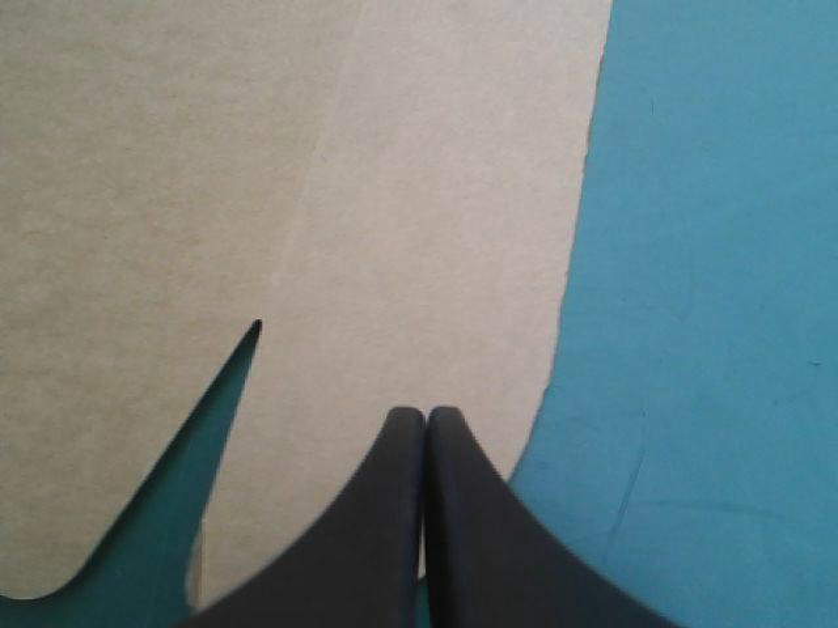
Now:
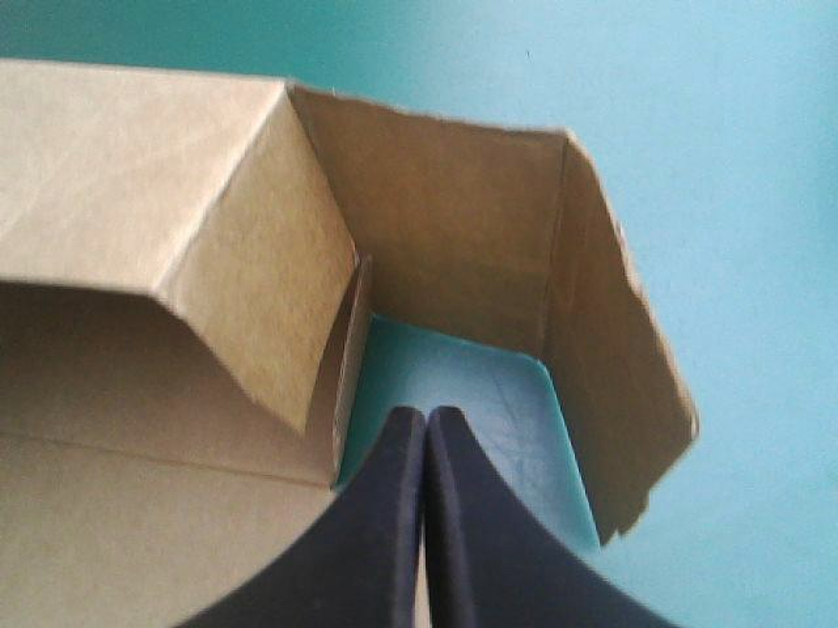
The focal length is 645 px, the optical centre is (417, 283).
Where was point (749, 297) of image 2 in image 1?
out of view
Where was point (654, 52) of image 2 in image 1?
out of view
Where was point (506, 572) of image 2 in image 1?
on the gripper
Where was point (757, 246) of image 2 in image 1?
out of view
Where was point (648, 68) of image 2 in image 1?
out of view
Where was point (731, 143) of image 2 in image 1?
out of view
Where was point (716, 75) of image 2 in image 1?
out of view
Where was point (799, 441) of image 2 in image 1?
out of view
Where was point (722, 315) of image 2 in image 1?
out of view
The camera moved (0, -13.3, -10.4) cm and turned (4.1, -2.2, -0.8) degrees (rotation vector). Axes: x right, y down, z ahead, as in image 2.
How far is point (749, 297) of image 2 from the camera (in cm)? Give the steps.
In image 1: out of view, so can't triangulate
Depth ≈ 37.0 cm
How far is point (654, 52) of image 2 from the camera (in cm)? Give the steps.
In image 1: out of view, so can't triangulate
Depth ≈ 44.5 cm
